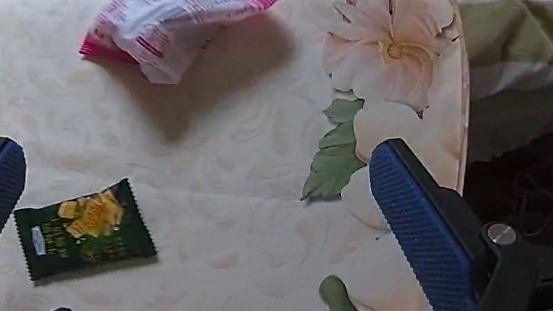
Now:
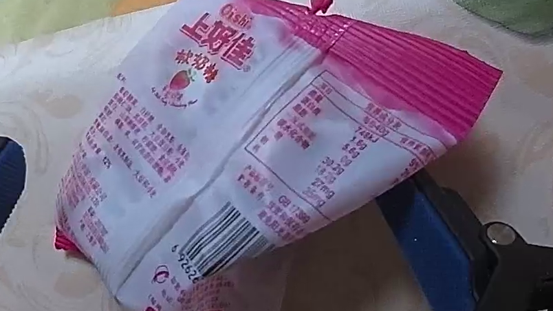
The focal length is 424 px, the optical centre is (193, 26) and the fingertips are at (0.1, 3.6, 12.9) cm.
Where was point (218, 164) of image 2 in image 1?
out of view
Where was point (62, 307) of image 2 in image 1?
[67, 92]
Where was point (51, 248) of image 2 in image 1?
[75, 54]
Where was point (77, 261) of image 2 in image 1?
[90, 60]
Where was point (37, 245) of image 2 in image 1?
[66, 54]
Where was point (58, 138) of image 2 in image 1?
[98, 1]
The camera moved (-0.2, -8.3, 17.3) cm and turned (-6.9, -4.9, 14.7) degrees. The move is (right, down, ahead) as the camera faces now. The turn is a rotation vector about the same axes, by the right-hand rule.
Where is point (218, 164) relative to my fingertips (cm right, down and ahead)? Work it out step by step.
Match in image 1: out of view, so can't triangulate
Depth by eye: about 9.4 cm
Right of the camera = (x - centre x) * depth / focal length = (218 - 193) * 9.4 / 424 = 0.6 cm
Down from the camera = (y - centre y) * depth / focal length = (164 - 26) * 9.4 / 424 = 3.1 cm
Offset = (right, down, depth) - fingertips = (0.6, 3.1, 9.4) - (0.1, 3.6, 12.9) = (0.5, -0.5, -3.5) cm
Would the fingertips close on that exact spot? maybe
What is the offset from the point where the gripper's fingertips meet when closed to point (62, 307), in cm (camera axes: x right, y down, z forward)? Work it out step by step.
Match in image 1: (67, 92)
Lens distortion: too large to triangulate
Depth by eye: about 13.8 cm
Right of the camera: about -5.3 cm
Down from the camera: about 11.5 cm
Offset = (right, down, depth) - fingertips = (-5.3, 11.5, 13.8) - (0.1, 3.6, 12.9) = (-5.4, 7.9, 0.9) cm
Would the fingertips close on that exact spot? no
